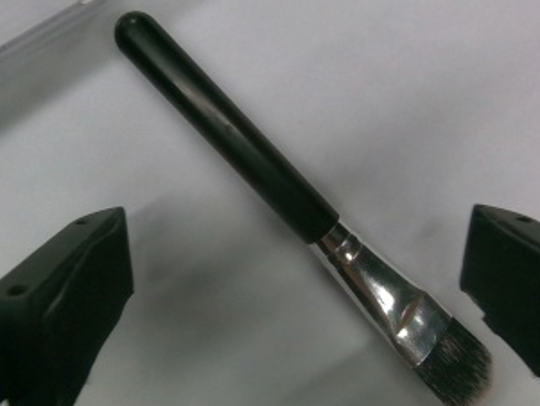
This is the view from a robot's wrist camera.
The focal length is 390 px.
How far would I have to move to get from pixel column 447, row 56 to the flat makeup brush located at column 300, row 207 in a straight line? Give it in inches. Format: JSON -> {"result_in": 2.4}
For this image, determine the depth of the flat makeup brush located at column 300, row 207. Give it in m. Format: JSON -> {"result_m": 0.100}
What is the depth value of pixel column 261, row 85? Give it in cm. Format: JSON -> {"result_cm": 10.7}
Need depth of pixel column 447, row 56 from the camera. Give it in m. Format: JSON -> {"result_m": 0.111}
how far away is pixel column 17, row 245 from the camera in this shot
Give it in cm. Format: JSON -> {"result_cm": 10.5}
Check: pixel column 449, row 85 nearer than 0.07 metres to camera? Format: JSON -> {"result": false}
